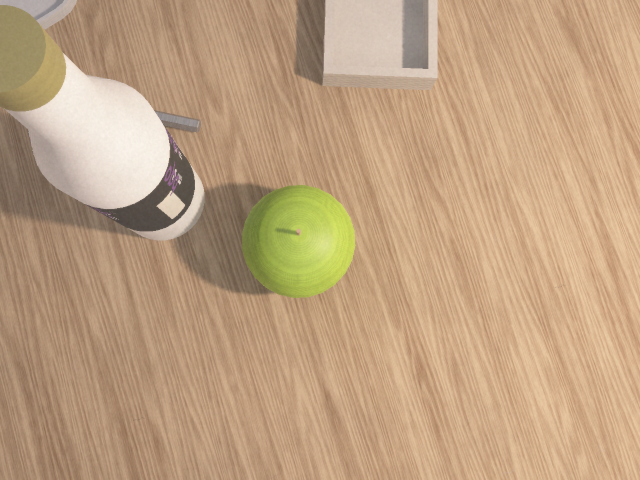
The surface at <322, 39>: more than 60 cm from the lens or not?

nope

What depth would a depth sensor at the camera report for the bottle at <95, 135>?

approximately 24.5 cm

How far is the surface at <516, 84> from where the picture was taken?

approximately 44.1 cm

